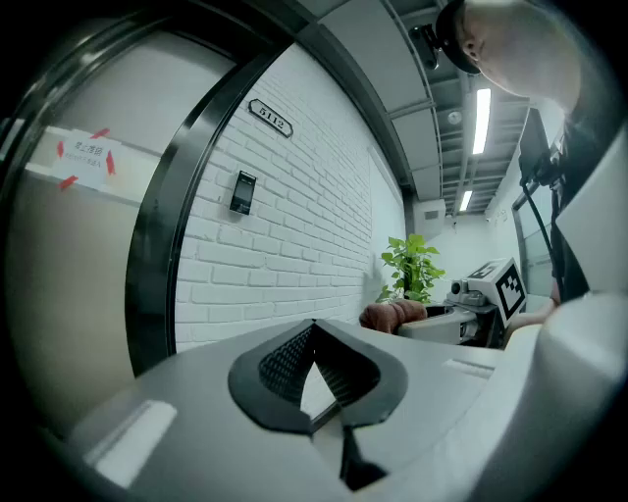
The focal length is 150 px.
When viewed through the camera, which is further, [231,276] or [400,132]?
[400,132]

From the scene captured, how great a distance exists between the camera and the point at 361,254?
1.21m

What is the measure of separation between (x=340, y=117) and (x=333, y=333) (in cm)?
172.4

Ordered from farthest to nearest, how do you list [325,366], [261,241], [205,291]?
[261,241] → [205,291] → [325,366]

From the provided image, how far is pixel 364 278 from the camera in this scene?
1247 mm

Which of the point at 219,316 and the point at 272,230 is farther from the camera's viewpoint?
the point at 272,230

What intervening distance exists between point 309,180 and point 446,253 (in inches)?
174.45

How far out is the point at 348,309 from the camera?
102.6cm

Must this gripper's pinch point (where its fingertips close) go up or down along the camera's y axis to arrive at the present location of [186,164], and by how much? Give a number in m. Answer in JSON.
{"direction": "up", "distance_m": 0.300}

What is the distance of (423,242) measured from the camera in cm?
123.0

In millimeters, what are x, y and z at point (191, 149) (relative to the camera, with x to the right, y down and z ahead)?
(-367, -300, 316)

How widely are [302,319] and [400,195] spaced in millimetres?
3816

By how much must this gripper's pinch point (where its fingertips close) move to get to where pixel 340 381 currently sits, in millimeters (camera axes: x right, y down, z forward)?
(8, 27, -38)

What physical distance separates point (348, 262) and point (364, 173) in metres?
1.03

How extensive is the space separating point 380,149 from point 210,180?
9.305ft

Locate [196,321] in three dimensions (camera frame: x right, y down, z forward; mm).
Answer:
(-358, 218, 355)

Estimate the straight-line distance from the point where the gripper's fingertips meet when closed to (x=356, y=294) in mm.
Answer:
1105

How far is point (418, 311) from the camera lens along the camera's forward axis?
6.01 inches

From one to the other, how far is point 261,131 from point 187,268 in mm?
627

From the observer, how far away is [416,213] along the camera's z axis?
11.421 feet

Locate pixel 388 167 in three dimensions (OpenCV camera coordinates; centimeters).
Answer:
(144.8, -162.8, 252.3)

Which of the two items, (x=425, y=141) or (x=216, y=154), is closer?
(x=216, y=154)

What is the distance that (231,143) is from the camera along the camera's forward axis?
444mm

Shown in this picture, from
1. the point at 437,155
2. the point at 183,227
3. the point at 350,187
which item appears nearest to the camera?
the point at 183,227

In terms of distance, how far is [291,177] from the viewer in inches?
26.48

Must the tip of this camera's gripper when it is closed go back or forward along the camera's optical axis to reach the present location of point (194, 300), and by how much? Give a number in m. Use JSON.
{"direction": "forward", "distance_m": 0.250}

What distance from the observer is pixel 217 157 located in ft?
1.35
